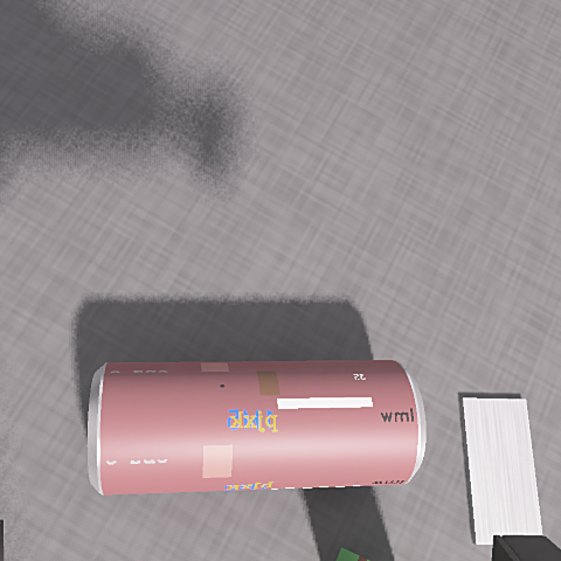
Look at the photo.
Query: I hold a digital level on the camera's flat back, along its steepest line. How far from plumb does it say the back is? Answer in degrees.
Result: 71 deg
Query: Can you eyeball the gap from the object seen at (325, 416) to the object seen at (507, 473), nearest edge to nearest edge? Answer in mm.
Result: 39 mm
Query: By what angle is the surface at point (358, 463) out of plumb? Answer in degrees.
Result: 49 deg
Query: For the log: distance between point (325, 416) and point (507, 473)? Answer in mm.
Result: 114 mm
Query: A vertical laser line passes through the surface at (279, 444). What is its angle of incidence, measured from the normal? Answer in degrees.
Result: 21 deg
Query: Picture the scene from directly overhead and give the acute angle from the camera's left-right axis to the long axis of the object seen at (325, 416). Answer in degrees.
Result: 3 deg
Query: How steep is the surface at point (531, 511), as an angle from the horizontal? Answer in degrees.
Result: 0 deg
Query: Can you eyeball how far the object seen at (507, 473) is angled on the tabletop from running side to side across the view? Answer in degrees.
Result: 89 deg
